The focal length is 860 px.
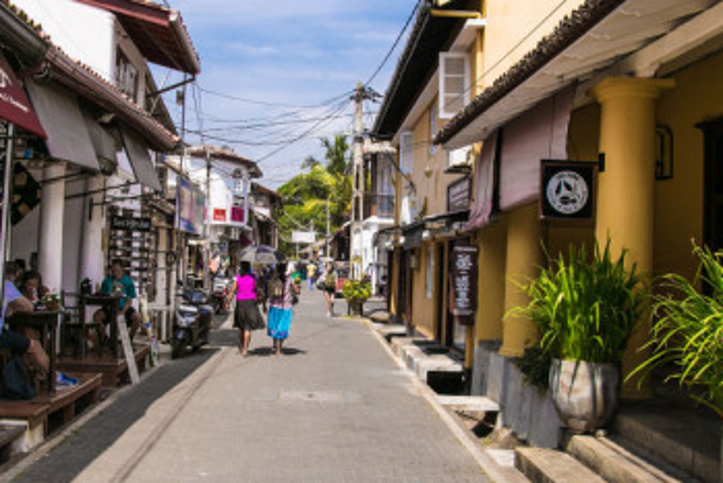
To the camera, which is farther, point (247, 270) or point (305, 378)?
point (247, 270)

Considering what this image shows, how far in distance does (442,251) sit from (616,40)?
12.2m

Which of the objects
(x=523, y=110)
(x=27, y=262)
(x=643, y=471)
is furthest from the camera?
(x=27, y=262)

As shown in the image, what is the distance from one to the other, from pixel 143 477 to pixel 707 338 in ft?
15.1

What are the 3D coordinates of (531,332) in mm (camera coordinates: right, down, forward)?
(2031, 1095, 10506)

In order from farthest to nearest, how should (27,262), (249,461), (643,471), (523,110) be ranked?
(27,262) > (523,110) > (249,461) > (643,471)

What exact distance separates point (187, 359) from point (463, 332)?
5378 mm

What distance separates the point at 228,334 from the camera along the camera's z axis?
2308cm

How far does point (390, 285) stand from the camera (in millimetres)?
30717

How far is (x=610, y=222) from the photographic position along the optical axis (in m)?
8.07

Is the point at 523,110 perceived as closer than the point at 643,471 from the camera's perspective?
No

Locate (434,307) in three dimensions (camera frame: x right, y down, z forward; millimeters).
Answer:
(1679, 1550, 20285)

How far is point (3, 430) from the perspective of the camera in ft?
24.1

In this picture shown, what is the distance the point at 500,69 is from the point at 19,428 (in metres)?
10.4

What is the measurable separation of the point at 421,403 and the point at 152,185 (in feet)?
17.8

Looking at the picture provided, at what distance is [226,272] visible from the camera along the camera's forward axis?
38.7 meters

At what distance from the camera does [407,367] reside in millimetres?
16727

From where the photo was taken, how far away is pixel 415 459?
838cm

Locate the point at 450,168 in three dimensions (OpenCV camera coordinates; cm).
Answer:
(161, -132, 1577)

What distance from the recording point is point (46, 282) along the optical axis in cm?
1153

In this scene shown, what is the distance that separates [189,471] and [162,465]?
35 cm

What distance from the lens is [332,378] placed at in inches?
562

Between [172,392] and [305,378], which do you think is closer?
[172,392]
